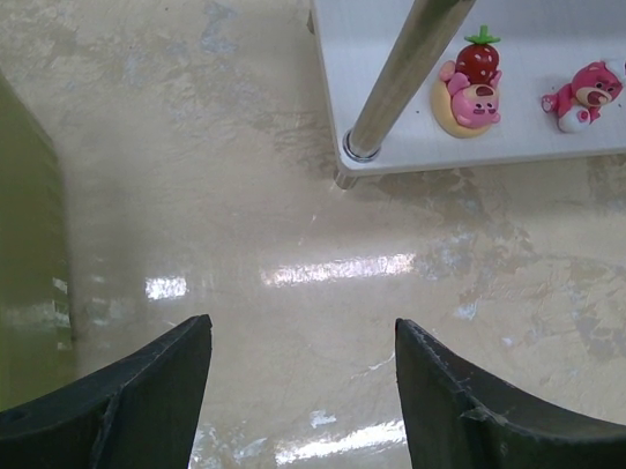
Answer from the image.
dist the shelf leg at (411, 65) to the point at (390, 151): 120 millimeters
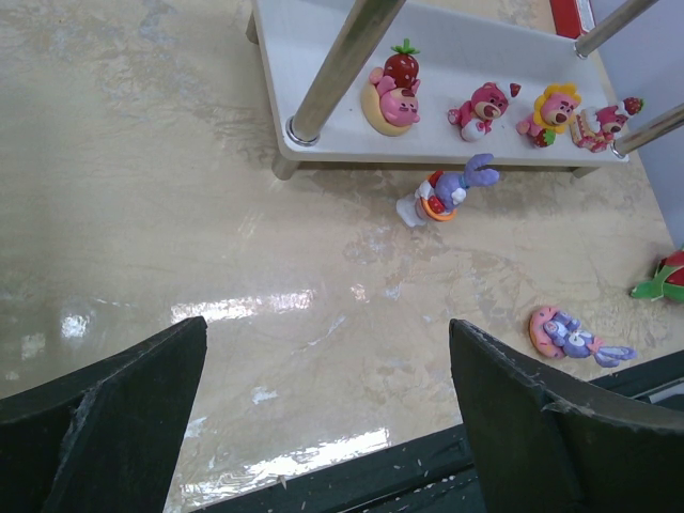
dist the point at (44, 229) to the pink donut at (566, 331): 514 millimeters
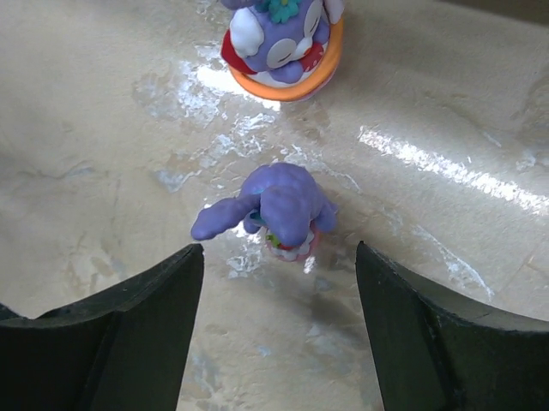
dist the orange-ringed purple bunny at (283, 51) to the point at (32, 231): 225 millimeters
